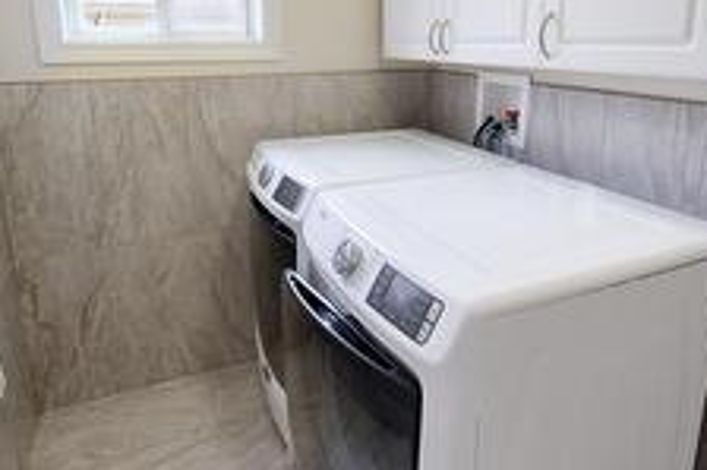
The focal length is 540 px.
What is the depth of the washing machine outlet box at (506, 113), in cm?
190.0
